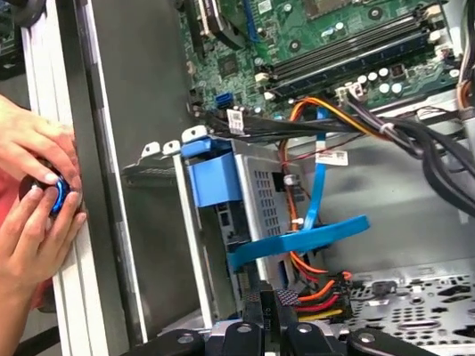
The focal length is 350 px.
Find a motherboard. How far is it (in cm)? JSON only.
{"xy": [282, 28], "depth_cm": 35.0}
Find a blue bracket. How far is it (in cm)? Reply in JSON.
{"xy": [306, 240], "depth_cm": 16.5}
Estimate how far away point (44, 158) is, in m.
0.459
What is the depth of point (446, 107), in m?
0.294
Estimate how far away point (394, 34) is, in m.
0.298
